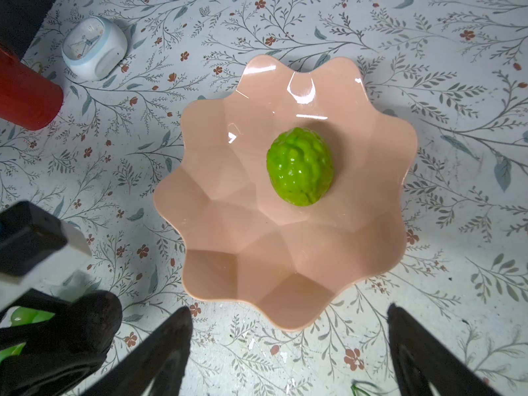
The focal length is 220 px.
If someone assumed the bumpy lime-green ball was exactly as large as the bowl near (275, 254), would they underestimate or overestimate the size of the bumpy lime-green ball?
Overestimate.
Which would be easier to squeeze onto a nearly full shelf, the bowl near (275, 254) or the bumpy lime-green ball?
The bumpy lime-green ball.
